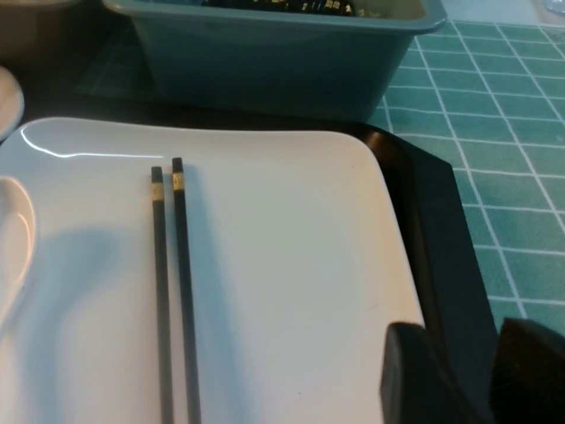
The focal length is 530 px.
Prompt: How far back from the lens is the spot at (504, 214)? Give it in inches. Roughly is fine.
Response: 14 inches.

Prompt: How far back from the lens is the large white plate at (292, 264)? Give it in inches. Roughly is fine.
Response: 11 inches.

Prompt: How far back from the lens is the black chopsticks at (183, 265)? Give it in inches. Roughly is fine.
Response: 11 inches.

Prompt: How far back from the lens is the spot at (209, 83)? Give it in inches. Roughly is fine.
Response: 16 inches.

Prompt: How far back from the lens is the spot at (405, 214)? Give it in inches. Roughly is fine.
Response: 12 inches.

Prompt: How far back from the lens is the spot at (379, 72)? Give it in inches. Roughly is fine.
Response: 15 inches.

